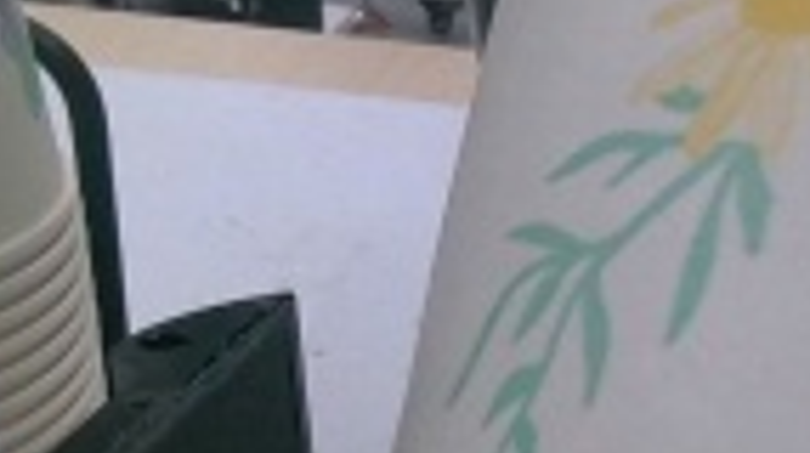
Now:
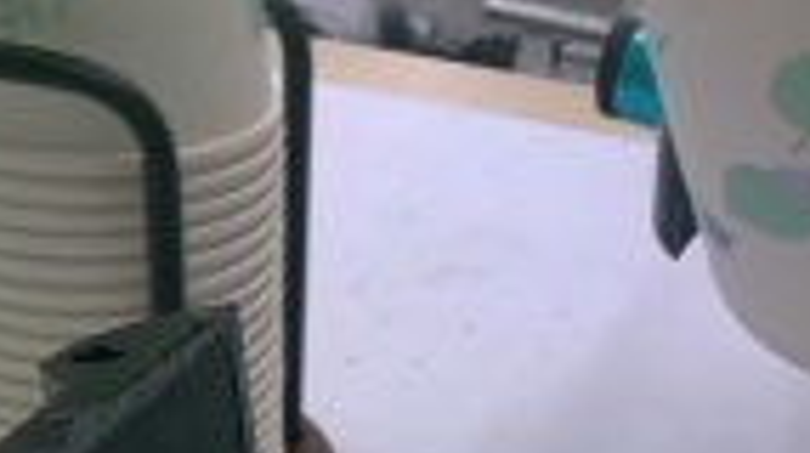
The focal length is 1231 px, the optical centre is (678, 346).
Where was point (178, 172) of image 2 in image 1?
out of view
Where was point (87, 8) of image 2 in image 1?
out of view
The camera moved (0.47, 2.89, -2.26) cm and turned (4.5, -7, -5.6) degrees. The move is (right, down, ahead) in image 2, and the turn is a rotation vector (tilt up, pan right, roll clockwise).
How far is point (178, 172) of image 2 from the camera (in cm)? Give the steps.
Match in image 1: out of view, so can't triangulate
Depth ≈ 21.5 cm
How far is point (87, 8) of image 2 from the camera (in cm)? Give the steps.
Match in image 1: out of view, so can't triangulate
Depth ≈ 20.6 cm
